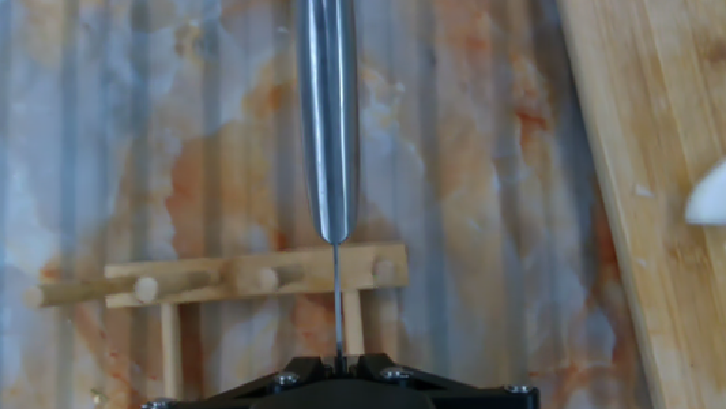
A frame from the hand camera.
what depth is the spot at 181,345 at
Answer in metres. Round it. ~0.32 m.
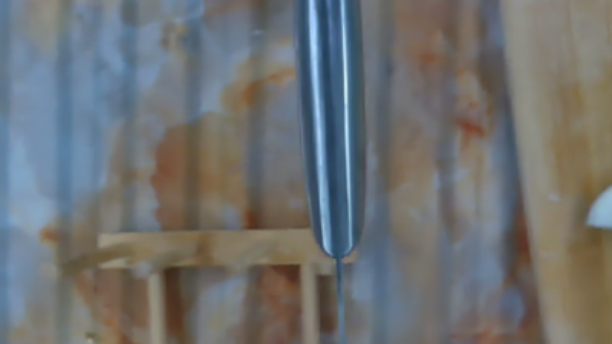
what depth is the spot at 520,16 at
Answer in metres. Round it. ~0.41 m.
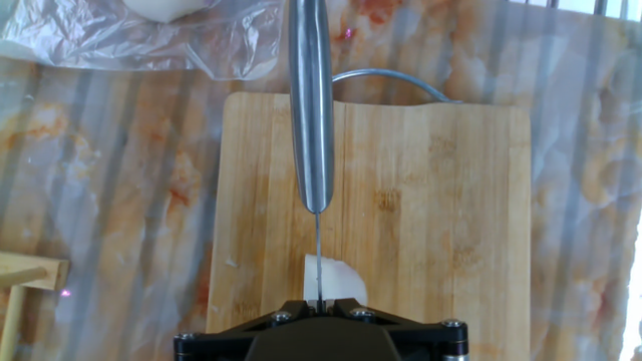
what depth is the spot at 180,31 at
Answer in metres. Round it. ~0.36 m.
